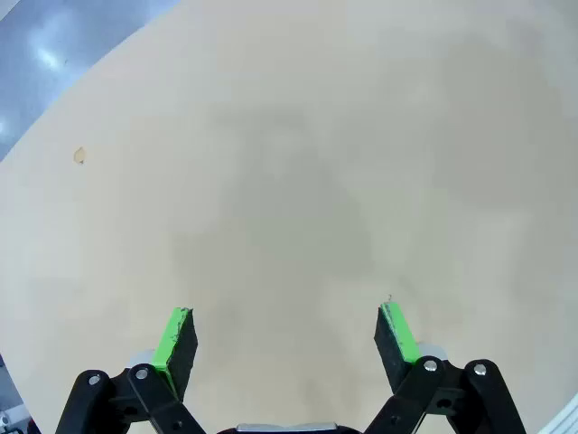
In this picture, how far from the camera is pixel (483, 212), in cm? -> 24 centimeters
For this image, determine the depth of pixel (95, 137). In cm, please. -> 29 centimeters
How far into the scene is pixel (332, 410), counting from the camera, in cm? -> 24 centimeters
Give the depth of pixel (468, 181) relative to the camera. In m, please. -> 0.25 meters
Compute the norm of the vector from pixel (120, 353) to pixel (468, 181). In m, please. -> 0.35 meters
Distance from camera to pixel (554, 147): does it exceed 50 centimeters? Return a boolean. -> False
